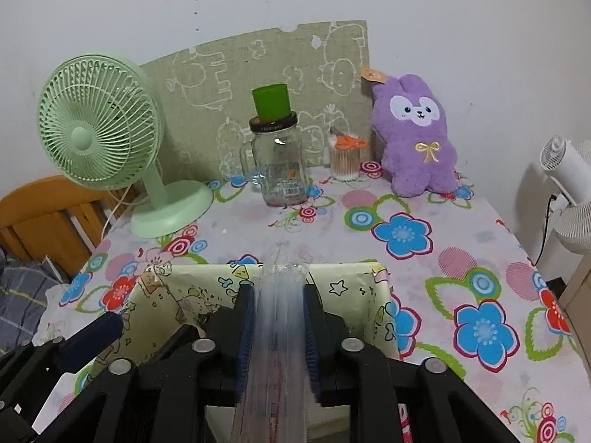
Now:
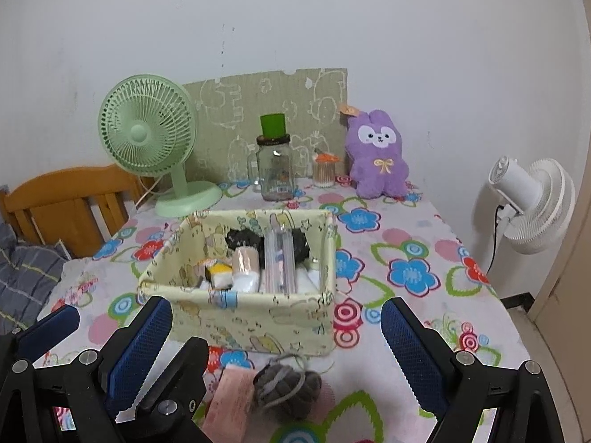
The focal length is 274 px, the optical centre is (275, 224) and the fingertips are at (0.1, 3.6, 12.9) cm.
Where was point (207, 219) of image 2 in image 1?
[172, 278]
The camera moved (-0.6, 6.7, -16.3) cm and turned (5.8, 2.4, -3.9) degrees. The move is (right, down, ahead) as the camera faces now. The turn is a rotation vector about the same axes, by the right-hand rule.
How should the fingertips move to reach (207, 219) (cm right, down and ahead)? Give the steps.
Match in image 1: (172, 278)
Lens distortion: small
Corrected for the turn = (172, 278) rotated by (-5.8, -2.4, 3.9) degrees = (151, 301)
Shift in y = 301 - 219 = 82 px
Pixels from centre = 301 - 224 = 77 px
Depth = (focal length * move down - pixels from centre * move ahead) / shift = (274 * 6.7 - 77 * (-16.3)) / 82 = (1835.8 - (-1255.1)) / 82 = 3090.9 / 82 = 37.7 cm
Right of the camera: about -9.7 cm
Down from the camera: about -0.7 cm
Offset = (right, down, depth) - fingertips = (-9.7, -0.7, 37.7) - (0.1, 3.6, 12.9) = (-9.8, -4.3, 24.8) cm
Would the fingertips close on that exact spot? no
